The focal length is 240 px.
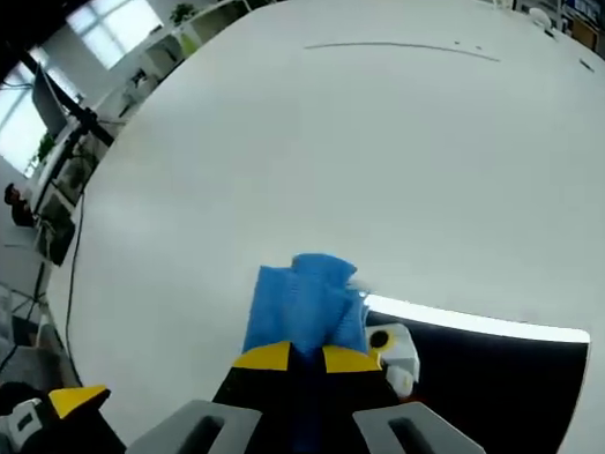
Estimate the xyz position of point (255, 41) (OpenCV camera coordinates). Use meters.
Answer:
(-0.098, -0.409, 0.412)

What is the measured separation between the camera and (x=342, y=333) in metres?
0.106

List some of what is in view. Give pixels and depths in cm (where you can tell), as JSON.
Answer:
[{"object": "blue cleaning cloth", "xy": [301, 305], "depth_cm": 10.7}, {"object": "mirror", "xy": [488, 386]}]

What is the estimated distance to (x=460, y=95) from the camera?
185mm

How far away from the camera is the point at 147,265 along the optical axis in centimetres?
20.5

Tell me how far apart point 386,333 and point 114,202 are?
383 mm

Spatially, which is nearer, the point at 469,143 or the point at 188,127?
the point at 469,143

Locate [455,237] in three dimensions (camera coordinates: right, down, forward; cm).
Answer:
(9.8, 0.6, 13.5)

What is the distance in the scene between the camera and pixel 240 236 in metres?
0.184

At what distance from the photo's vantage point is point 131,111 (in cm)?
327.9

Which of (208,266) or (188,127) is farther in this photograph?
(188,127)

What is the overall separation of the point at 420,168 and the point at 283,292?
0.133m

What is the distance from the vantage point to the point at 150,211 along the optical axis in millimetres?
239

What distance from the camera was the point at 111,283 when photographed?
0.215 meters

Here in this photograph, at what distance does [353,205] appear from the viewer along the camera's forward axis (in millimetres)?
167

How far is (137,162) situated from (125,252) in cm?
16.9

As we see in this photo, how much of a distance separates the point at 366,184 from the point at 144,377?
0.248m

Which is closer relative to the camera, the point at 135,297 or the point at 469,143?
the point at 469,143
